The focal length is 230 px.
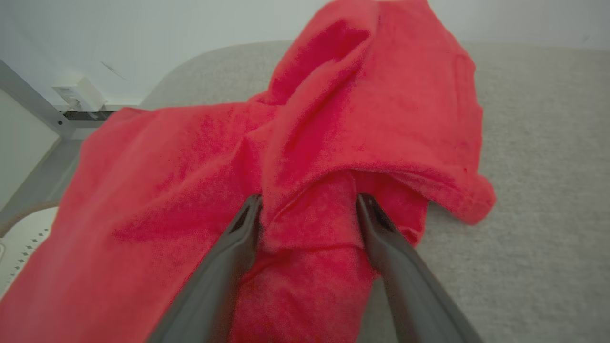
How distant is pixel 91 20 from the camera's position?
0.508 metres

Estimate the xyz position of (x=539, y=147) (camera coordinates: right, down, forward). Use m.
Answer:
(0.117, -0.008, 0.109)

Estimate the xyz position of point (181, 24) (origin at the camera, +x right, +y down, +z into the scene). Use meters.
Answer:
(-0.256, -0.296, 0.485)

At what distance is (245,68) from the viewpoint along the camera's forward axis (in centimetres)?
21.1

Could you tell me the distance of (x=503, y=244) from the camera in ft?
0.289

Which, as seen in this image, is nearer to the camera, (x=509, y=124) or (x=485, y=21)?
(x=509, y=124)

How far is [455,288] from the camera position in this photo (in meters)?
0.083

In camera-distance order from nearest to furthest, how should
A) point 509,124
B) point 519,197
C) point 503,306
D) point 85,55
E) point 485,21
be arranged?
point 503,306 < point 519,197 < point 509,124 < point 485,21 < point 85,55

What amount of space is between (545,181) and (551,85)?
8.1cm

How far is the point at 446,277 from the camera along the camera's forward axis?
8.5 cm

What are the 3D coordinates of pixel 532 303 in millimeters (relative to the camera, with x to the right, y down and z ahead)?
(80, 49, 76)

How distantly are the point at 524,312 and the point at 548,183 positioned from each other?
0.059 m

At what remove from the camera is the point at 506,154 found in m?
0.110

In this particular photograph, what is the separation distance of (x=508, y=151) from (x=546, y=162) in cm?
1.6

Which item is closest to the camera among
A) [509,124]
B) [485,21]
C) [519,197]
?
[519,197]

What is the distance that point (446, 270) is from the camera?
8.7 centimetres

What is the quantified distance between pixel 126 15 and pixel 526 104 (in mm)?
691

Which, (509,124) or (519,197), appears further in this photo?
(509,124)

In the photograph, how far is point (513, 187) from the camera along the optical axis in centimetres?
10.0

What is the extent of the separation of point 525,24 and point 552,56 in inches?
12.33

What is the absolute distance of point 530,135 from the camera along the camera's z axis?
4.50 inches

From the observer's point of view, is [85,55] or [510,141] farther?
[85,55]

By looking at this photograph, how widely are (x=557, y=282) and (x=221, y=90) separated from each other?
222 millimetres
